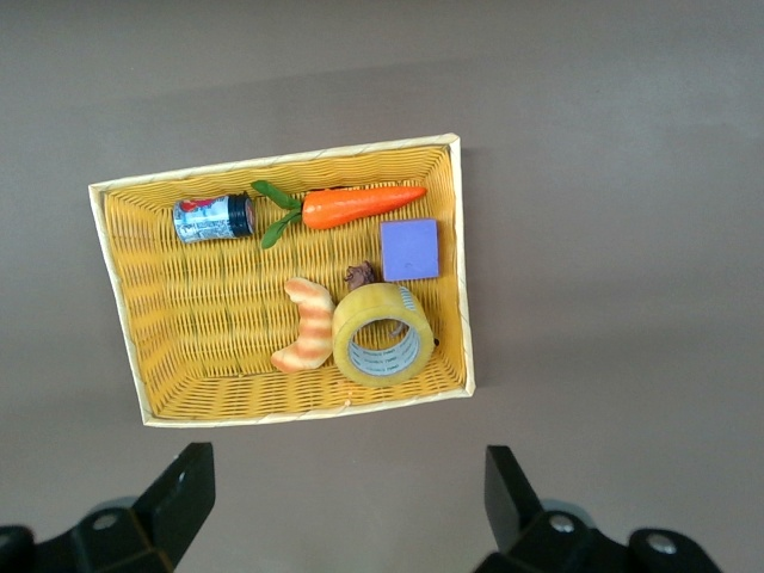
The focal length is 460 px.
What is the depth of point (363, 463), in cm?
60.8
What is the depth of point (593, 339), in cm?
57.9
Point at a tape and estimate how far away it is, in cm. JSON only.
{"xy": [380, 301], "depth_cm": 49.1}
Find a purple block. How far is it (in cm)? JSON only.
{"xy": [410, 241], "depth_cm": 49.6}
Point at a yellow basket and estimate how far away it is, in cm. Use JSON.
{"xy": [205, 307], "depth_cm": 56.7}
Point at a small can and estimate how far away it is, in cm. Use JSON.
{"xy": [221, 217], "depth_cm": 50.0}
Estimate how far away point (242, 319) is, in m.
0.57
